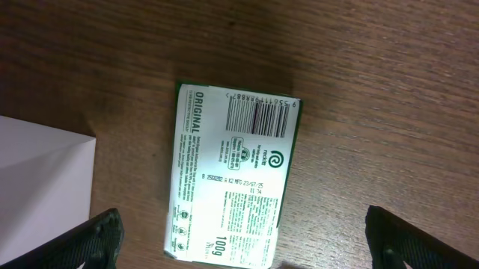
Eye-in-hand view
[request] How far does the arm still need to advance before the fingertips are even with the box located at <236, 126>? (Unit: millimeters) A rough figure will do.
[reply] about 25 millimetres
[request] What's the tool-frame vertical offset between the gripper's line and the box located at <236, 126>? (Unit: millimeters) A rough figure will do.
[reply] up: 30 millimetres
